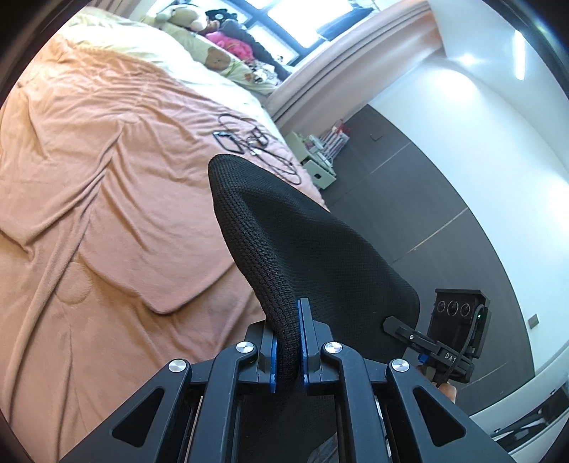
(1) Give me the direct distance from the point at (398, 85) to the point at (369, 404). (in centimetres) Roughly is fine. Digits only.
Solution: 229
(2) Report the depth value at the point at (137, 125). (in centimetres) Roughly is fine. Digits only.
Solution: 32
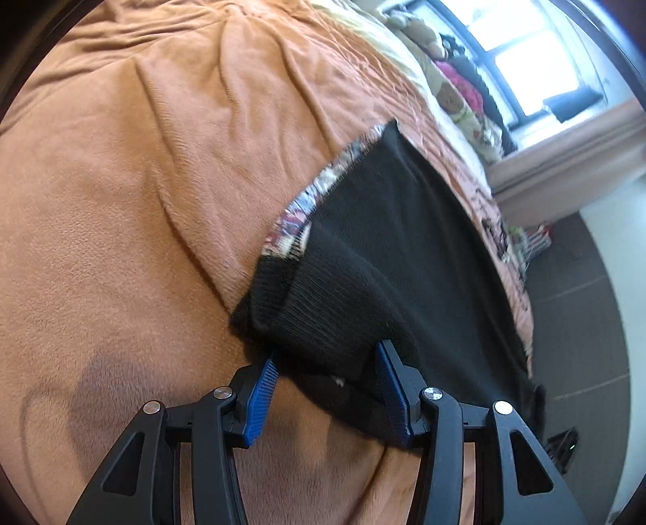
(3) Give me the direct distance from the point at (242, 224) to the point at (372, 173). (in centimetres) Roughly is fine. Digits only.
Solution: 13
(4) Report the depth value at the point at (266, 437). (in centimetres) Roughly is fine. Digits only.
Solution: 10
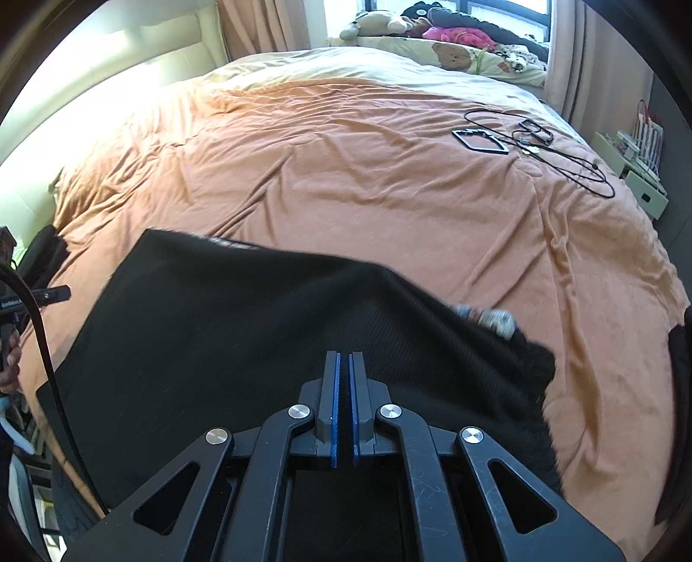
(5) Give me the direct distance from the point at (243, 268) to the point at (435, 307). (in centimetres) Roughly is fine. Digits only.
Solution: 15
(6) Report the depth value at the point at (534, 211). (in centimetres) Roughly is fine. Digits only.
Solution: 27
